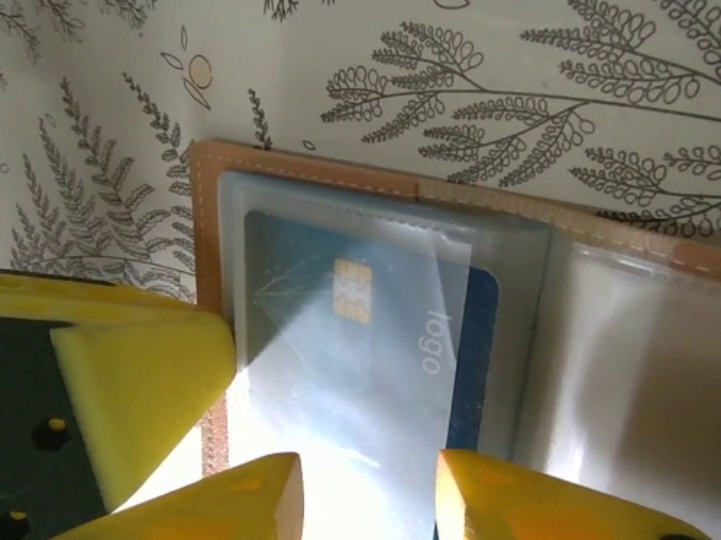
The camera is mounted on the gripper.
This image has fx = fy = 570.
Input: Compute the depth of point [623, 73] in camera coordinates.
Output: 80 millimeters
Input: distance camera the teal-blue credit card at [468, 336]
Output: 91 millimeters
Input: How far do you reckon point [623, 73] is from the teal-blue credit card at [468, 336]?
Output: 45 millimeters
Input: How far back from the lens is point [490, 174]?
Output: 95 millimeters
